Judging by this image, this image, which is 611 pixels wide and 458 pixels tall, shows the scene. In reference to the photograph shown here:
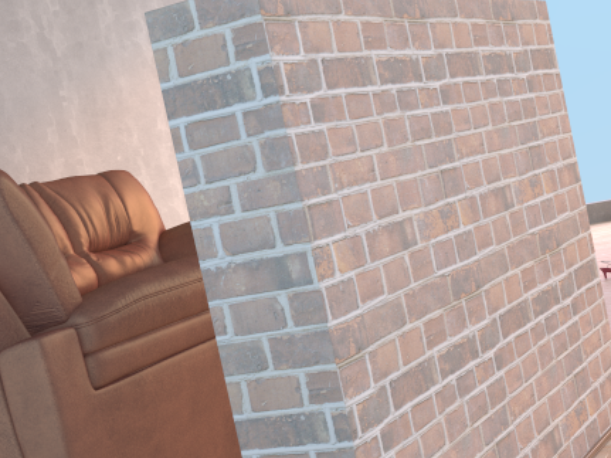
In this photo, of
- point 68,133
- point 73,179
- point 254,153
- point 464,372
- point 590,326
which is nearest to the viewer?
point 254,153

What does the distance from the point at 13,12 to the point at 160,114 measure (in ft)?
4.33

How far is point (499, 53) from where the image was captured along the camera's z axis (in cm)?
271

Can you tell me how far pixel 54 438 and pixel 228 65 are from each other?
103cm

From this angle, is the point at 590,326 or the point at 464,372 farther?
the point at 590,326

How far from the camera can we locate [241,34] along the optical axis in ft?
6.11

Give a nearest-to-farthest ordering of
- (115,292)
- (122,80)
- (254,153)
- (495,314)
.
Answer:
(254,153)
(495,314)
(115,292)
(122,80)

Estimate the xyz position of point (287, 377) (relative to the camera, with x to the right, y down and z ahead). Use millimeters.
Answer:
(-28, 226, 1907)

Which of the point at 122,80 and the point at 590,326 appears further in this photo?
the point at 122,80

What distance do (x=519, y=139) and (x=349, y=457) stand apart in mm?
1091

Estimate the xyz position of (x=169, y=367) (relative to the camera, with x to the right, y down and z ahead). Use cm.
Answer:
(-31, 32, 289)

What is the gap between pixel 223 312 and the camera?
1.94m

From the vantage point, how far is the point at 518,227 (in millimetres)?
2642

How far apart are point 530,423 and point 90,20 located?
5.52m

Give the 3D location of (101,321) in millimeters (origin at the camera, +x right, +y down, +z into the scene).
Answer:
(-429, 195, 2668)

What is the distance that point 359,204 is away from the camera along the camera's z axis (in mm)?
2016

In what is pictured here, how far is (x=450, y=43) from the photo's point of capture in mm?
2471

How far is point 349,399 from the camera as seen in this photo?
188 centimetres

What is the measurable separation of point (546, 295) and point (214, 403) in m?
0.86

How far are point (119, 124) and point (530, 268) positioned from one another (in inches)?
205

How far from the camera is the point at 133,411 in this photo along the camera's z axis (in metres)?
2.76

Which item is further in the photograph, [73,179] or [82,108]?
[82,108]

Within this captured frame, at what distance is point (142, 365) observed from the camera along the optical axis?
9.17ft
